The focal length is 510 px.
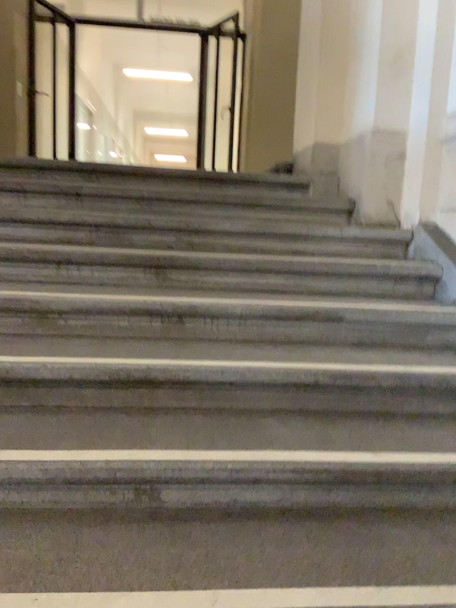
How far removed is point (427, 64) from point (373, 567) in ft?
6.97

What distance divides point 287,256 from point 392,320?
59 cm

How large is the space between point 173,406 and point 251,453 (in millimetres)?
358

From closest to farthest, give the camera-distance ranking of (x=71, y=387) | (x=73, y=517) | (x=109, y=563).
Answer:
1. (x=109, y=563)
2. (x=73, y=517)
3. (x=71, y=387)

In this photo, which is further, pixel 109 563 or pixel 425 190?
pixel 425 190

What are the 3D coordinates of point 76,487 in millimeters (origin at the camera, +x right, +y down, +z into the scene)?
(-369, 446, 1229)

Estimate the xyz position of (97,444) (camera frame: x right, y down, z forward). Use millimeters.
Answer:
(-334, 360, 1291)

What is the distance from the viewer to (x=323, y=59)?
120 inches

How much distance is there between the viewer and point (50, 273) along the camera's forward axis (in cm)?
201

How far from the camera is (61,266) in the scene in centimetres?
207

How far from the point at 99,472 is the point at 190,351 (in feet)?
1.82

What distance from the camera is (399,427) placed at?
149cm

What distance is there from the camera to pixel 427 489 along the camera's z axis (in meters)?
1.32

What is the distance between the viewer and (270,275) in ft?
7.12

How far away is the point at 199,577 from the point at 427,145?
6.85ft

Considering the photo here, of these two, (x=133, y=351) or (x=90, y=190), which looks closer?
(x=133, y=351)

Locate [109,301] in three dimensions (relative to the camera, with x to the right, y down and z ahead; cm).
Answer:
(-43, 0, 183)

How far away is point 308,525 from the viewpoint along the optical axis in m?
1.23

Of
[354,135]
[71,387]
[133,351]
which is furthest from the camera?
[354,135]

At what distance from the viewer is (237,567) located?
42.0 inches

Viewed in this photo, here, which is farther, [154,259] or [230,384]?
[154,259]

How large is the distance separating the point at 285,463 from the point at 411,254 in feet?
4.87

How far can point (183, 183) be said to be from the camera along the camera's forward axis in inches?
107
